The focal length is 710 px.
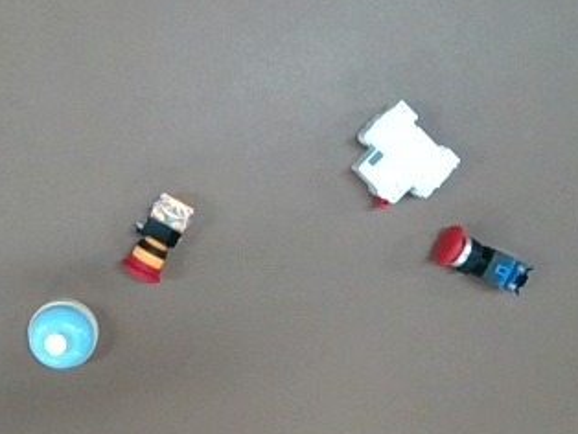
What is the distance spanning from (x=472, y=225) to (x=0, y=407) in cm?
47.5

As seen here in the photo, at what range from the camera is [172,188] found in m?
0.642

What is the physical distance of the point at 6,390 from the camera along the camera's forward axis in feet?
2.114

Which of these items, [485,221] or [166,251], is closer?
[166,251]

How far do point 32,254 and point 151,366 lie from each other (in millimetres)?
153

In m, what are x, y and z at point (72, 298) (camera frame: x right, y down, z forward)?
(-0.201, 0.076, 0.643)

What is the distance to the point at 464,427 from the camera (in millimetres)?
692

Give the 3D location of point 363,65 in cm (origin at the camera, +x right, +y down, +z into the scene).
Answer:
(6.3, -13.2, 64.9)

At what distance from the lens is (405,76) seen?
2.145ft

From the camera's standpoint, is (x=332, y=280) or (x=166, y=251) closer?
(x=166, y=251)

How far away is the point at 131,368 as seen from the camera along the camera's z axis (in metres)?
0.655

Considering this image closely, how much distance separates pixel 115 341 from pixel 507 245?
1.225 ft

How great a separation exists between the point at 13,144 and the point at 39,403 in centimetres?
24.6

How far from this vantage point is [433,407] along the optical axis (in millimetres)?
687

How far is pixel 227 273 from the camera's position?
65.5 centimetres

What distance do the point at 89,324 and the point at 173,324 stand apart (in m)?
0.080

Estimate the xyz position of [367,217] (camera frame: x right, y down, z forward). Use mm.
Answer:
(69, 2, 663)

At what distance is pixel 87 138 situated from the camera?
631mm

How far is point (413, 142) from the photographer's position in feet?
2.059

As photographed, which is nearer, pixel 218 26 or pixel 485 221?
pixel 218 26
